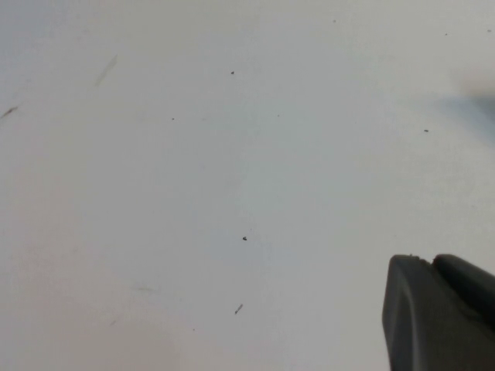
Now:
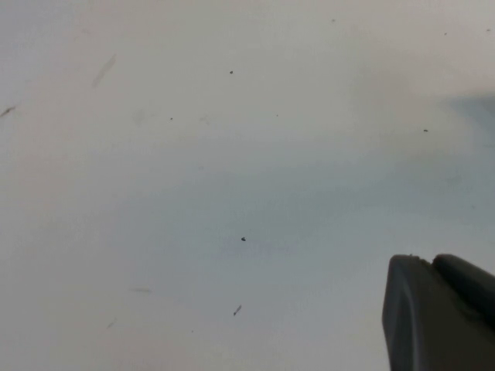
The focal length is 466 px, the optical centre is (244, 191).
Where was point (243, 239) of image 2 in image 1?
[244, 238]
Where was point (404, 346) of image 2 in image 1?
on the gripper
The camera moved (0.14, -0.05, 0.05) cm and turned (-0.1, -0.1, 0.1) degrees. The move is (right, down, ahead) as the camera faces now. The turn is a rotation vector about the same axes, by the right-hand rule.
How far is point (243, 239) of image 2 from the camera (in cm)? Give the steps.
In image 1: (244, 238)
Lens distortion: small
Corrected for the turn = (244, 238) rotated by (0.1, 0.1, -0.1) degrees = (245, 237)
Parallax in x = 245 − 243 = 2 px, too small to triangulate
Depth ≈ 24.9 cm
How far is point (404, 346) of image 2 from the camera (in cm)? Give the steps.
In image 1: it moves with the camera, so can't triangulate
Depth ≈ 9.6 cm
